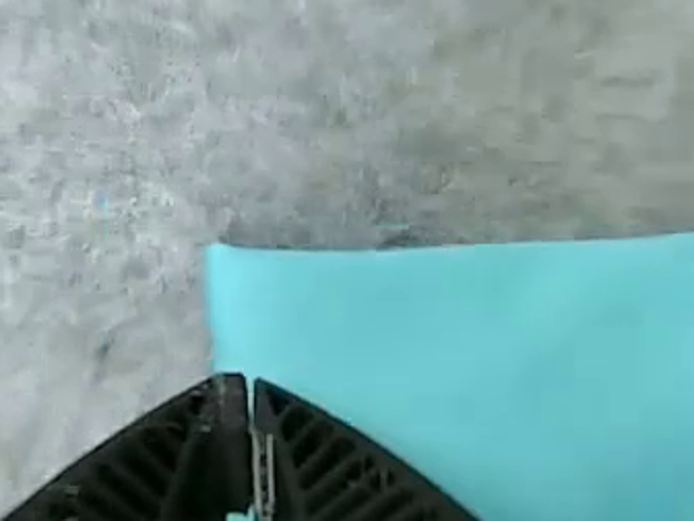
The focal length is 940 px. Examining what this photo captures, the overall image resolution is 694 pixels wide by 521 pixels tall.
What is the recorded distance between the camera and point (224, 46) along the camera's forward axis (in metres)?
0.169

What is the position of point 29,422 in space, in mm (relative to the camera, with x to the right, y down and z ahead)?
(-55, 28, 161)

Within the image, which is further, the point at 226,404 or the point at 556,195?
the point at 556,195

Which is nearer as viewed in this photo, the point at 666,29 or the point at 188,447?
the point at 188,447

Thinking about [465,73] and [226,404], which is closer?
[226,404]

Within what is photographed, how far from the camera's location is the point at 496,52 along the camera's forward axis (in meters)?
0.181

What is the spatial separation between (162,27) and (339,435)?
87 millimetres

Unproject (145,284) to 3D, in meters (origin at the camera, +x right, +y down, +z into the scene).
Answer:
(-0.036, 0.004, 0.166)

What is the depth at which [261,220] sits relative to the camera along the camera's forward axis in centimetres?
17.1

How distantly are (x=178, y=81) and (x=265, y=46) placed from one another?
0.057 ft

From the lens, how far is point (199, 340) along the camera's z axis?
168mm

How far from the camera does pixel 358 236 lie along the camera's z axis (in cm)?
17.4

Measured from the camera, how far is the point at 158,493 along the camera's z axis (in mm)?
106

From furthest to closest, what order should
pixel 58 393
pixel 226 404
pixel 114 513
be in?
1. pixel 58 393
2. pixel 226 404
3. pixel 114 513

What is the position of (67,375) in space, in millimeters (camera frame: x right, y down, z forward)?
(-49, 20, 162)

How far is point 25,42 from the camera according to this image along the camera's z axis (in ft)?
0.531

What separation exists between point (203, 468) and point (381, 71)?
0.293 feet

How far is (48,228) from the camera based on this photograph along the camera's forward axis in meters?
0.162

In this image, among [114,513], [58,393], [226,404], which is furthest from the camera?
[58,393]

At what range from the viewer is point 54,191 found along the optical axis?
0.163 meters

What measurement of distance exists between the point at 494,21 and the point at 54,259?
9.3 cm

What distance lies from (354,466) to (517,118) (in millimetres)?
93
